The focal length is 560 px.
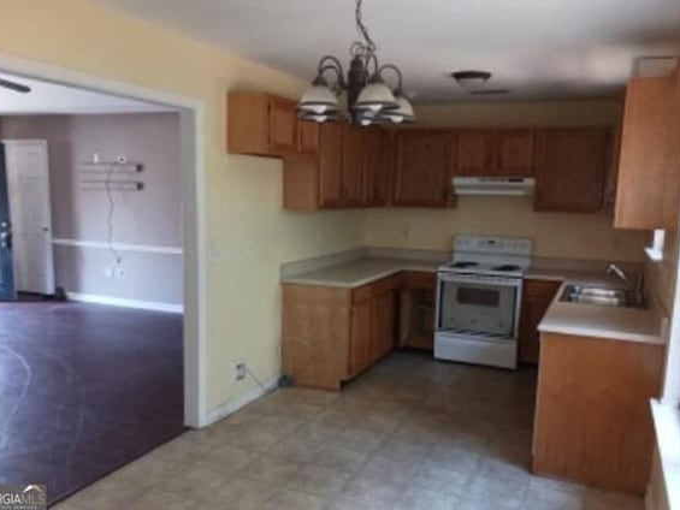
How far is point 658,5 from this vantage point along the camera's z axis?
2.43 m

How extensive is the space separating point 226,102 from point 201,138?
1.23 feet

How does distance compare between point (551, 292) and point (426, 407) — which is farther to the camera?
point (551, 292)

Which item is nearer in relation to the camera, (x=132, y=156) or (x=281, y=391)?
(x=281, y=391)

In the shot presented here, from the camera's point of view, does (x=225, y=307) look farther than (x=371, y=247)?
No

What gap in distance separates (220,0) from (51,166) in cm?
581

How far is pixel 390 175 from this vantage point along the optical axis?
569cm

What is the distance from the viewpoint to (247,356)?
4.18m

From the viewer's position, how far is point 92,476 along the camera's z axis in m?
3.06

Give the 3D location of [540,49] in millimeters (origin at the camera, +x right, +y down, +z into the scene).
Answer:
(1202, -1227, 3334)

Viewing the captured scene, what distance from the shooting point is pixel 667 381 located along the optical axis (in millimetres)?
2658

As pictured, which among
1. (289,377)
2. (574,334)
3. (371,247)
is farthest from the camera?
(371,247)

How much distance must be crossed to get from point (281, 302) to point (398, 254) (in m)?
1.92

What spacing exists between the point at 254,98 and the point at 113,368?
2.69 meters

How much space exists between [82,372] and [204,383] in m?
1.63

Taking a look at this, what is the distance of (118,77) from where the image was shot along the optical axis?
2.93m

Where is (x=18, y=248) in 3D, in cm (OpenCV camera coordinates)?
(-436, -9, 776)

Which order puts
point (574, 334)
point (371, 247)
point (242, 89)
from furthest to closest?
point (371, 247) > point (242, 89) > point (574, 334)

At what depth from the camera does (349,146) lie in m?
4.91

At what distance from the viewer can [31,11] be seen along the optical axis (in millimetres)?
2474

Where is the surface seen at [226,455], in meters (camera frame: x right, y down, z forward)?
(-0.67, 1.18, 3.34)

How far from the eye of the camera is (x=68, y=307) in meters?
7.13

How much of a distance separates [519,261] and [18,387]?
4.48 m
